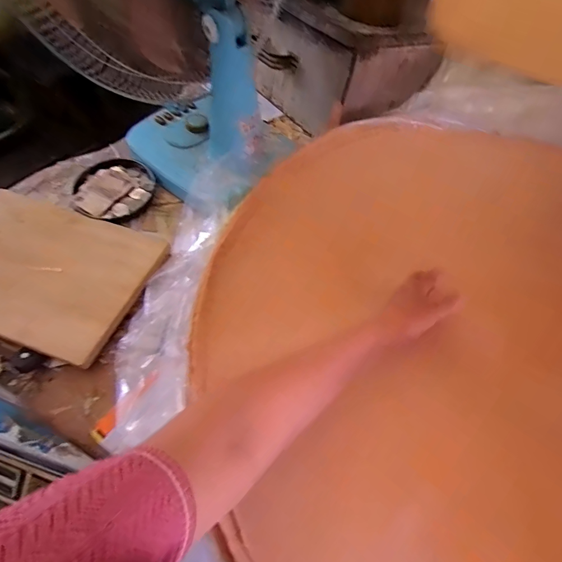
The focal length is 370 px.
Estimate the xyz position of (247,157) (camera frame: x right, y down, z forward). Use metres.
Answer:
(-0.054, -0.199, 0.604)

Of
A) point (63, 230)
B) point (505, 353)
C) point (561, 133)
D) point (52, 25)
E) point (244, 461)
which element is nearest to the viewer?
point (244, 461)

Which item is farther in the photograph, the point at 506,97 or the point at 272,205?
the point at 506,97

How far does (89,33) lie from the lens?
0.456 m

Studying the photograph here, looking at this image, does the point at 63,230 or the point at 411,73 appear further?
the point at 411,73

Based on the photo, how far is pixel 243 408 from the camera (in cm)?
32.6

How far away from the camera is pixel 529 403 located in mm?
544

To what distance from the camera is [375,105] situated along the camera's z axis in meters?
0.733

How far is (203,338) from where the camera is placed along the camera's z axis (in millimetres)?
467

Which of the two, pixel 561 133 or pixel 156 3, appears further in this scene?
pixel 561 133

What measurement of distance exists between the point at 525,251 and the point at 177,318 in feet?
2.030

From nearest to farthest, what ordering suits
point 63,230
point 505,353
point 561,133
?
point 505,353
point 63,230
point 561,133

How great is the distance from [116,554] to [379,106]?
787 mm

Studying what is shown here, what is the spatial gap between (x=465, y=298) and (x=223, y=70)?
0.491 meters

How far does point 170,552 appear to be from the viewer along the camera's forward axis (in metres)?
0.221

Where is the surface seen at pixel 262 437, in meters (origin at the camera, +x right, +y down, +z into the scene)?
(-0.016, 0.136, 0.325)

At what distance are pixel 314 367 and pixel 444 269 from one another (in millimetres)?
345

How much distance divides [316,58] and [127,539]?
2.453 ft

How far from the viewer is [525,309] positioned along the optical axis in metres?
0.600

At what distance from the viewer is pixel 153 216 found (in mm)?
640

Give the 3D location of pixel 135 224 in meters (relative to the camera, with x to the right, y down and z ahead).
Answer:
(-0.245, -0.095, 0.630)

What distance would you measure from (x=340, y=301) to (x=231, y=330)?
0.566 ft

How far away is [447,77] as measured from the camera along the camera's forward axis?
0.730 m
